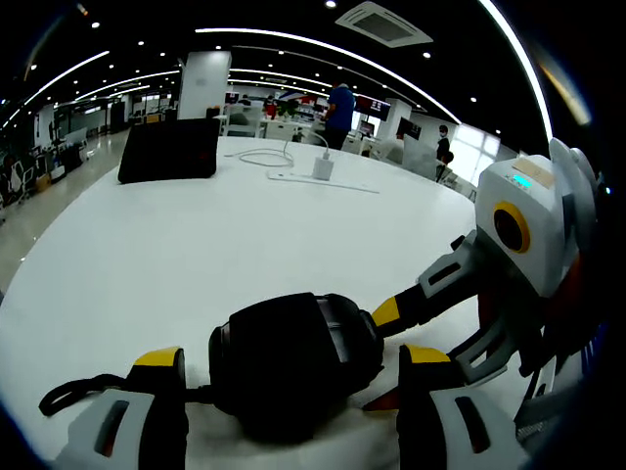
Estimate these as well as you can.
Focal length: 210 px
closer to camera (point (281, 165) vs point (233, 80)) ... point (281, 165)
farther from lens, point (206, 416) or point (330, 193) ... point (330, 193)
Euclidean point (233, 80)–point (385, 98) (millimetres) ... 4627
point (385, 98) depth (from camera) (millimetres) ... 4930
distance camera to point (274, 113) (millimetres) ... 3178
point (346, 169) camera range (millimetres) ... 674
